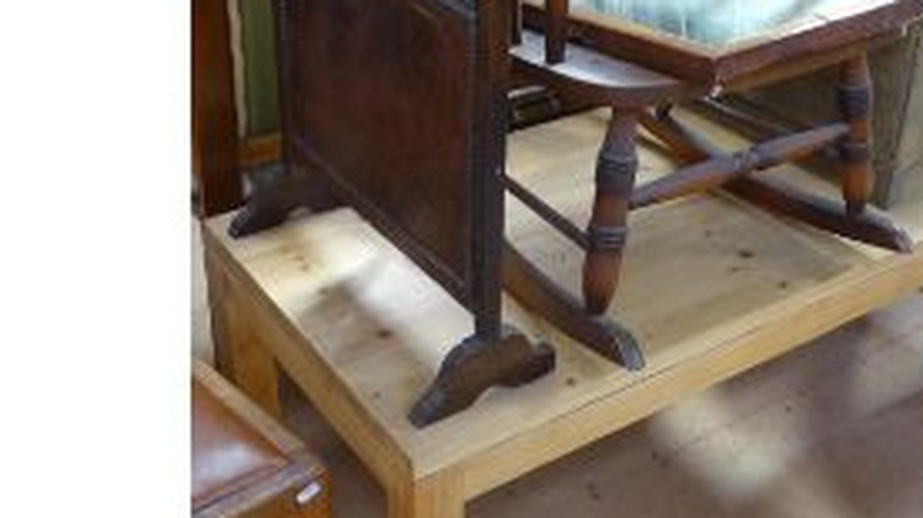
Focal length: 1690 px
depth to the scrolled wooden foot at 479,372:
1.92 m
